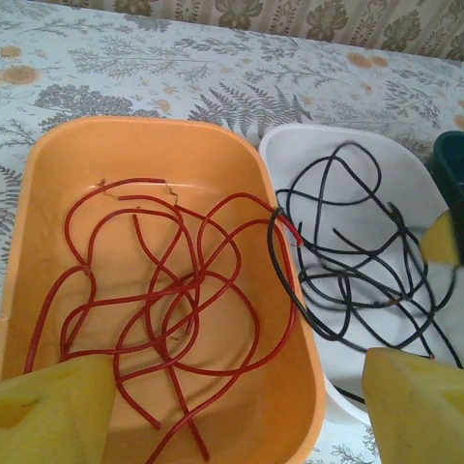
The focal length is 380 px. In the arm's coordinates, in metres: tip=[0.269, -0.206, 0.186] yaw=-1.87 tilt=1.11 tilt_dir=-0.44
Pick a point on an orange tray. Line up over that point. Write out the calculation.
Orange tray: at (268, 420)
Where the gripper would land: (163, 449)
Error right in the image ≈ 0.063 m
Error up in the image ≈ 0.017 m
Image right, in the arm's axes = (cos(yaw), sin(yaw)) = (cos(-1.87), sin(-1.87)) = (-0.295, -0.956)
Image up, in the arm's axes = (-sin(yaw), cos(yaw)) = (0.956, -0.295)
Move = error right × image right + error up × image up = 0.063 × (-0.295, -0.956) + 0.017 × (0.956, -0.295) = (-0.002, -0.065) m
Target = tip + move = (0.269, -0.206) + (-0.002, -0.065) = (0.267, -0.271) m
Distance to move = √((-0.002)² + (-0.065)²) = 0.065 m
Already lined up (within 0.02 m)? 0.065 ≥ 0.02, so no
